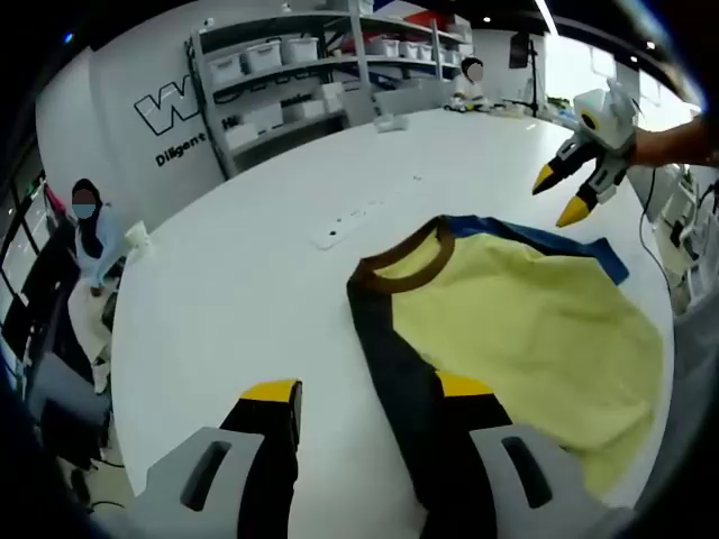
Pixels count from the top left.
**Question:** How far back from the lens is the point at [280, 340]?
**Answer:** 23.6 centimetres.

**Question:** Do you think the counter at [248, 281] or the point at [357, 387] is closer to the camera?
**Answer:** The point at [357, 387].

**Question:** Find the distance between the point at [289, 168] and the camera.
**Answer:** 62.6 centimetres.

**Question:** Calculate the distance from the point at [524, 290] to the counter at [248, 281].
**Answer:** 35.4 centimetres.

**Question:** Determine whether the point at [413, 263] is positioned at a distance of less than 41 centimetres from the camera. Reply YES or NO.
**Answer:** YES.

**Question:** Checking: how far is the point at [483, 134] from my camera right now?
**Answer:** 72.0 centimetres.

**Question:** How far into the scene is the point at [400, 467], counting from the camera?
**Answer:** 13.6 centimetres.

